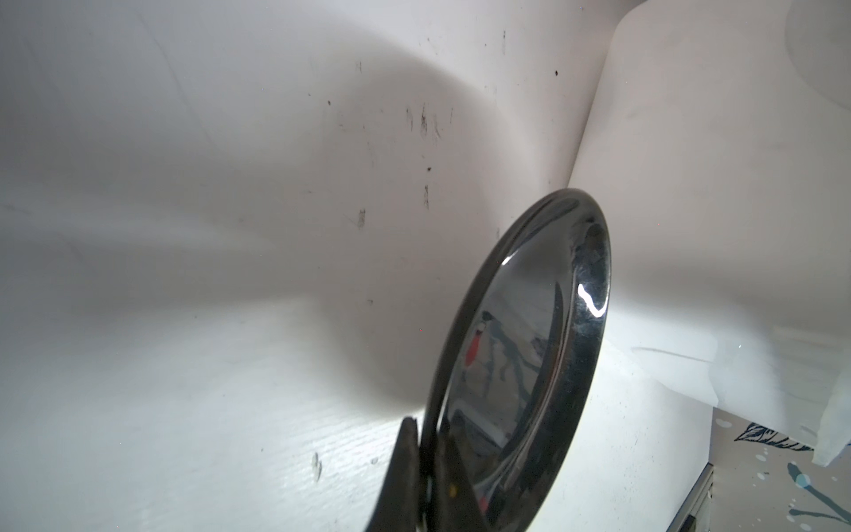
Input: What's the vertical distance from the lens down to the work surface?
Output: It's 0.128m up.
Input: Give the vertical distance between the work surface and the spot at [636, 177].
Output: Its height is 0.055m.
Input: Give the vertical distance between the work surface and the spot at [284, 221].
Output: Its height is 0.000m.
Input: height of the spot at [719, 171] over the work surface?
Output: It's 0.094m up.
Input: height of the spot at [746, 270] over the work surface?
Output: It's 0.109m up.
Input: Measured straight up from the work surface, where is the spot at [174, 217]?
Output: Its height is 0.000m.
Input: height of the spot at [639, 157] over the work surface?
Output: Its height is 0.054m.
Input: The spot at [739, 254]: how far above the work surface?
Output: Its height is 0.106m.
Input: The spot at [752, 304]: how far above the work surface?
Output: Its height is 0.112m.
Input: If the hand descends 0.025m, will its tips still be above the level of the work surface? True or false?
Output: True.
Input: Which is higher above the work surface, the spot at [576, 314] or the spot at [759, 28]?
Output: The spot at [759, 28] is higher.
